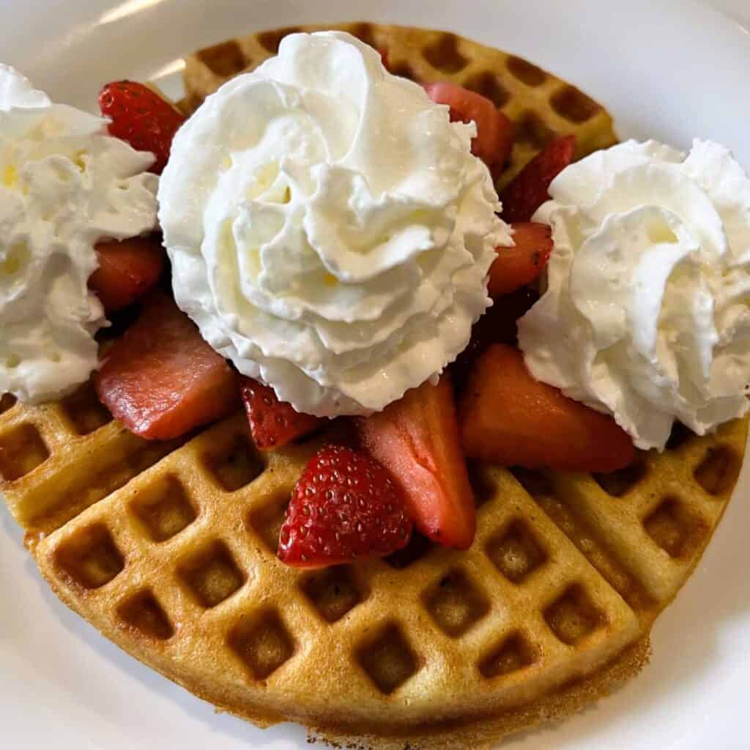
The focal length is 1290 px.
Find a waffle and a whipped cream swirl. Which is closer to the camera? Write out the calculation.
Waffle: at (430, 65), depth ≈ 35.6 cm
Whipped cream swirl: at (330, 227), depth ≈ 26.4 cm
Compare the depths: 26.4 < 35.6
Closer: whipped cream swirl
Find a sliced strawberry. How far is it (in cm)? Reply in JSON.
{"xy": [535, 420], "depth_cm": 29.0}
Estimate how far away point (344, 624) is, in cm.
28.2
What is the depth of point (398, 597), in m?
0.285
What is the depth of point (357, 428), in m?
0.293
